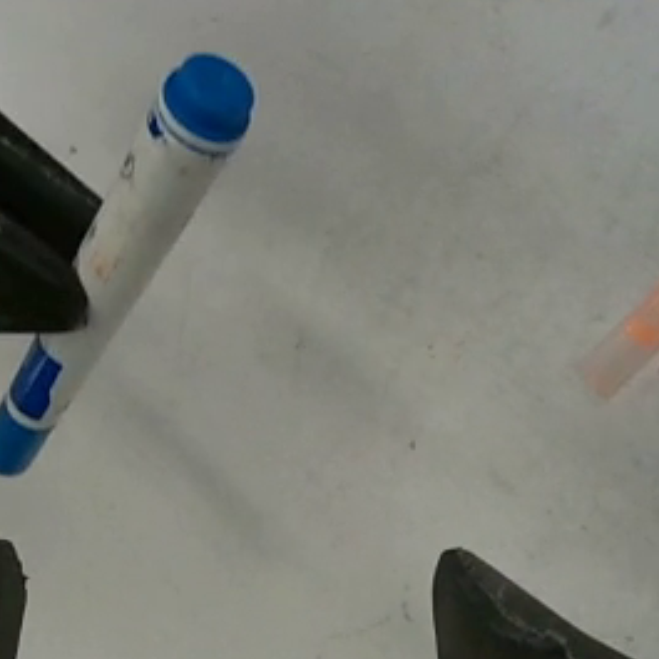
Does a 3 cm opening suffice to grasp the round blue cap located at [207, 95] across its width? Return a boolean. True
